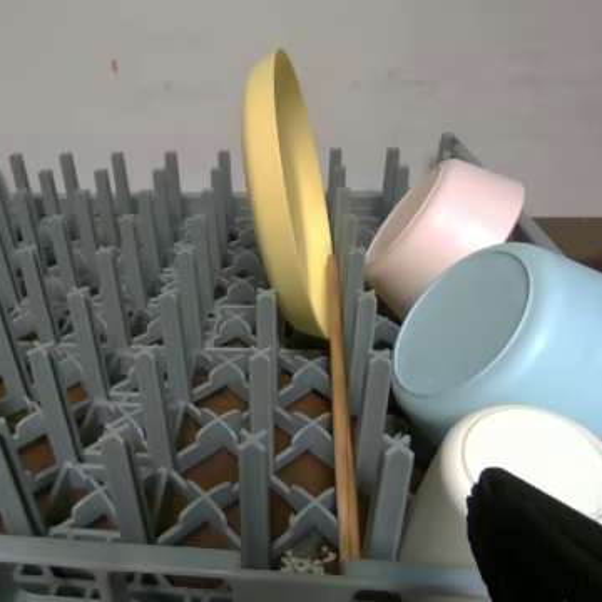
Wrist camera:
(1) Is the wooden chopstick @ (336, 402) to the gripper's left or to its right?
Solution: Right
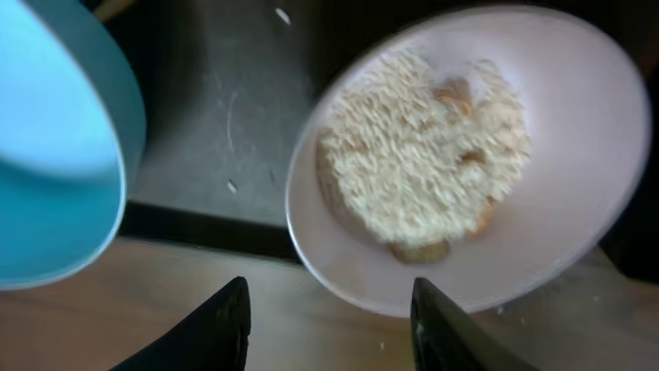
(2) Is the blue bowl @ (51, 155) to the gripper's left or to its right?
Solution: Left
